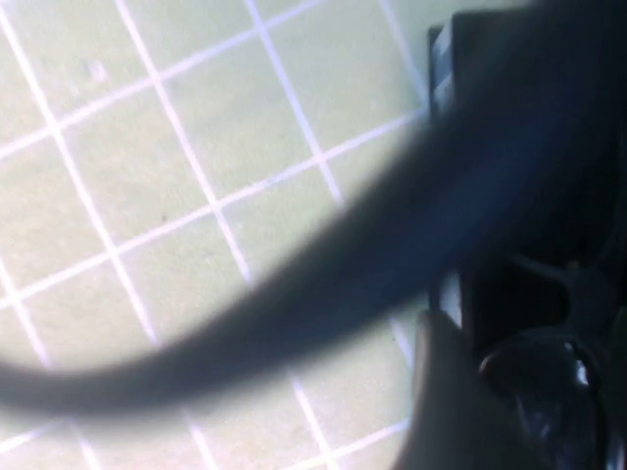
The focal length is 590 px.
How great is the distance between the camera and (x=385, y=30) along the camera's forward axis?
197 millimetres

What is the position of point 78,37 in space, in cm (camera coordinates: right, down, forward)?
(-8.1, -7.4, 21.0)

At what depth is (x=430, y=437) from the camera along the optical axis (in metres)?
0.068

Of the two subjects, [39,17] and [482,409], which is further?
[39,17]

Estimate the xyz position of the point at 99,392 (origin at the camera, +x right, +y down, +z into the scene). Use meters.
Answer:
(-0.076, 0.052, 0.216)

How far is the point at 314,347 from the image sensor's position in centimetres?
20.6

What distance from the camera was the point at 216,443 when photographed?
21.8 cm

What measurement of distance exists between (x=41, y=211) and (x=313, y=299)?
103mm

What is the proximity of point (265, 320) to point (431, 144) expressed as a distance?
82 millimetres

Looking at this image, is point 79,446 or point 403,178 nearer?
point 403,178

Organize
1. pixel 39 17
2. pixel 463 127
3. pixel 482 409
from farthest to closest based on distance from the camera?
pixel 39 17 > pixel 463 127 > pixel 482 409

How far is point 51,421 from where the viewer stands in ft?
0.725

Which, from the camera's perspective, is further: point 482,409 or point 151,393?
point 151,393

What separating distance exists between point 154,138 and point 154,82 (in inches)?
0.76

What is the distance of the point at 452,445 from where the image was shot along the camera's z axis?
6.5 cm

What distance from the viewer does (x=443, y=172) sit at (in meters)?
0.196

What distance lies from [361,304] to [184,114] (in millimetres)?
89

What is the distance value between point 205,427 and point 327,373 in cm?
5.0

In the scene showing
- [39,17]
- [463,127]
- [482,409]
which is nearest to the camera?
[482,409]

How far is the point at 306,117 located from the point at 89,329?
0.109 metres

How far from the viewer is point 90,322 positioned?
0.710 ft

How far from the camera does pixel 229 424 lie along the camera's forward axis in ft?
0.710

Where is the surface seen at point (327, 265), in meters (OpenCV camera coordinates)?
(0.005, 0.006, 0.203)
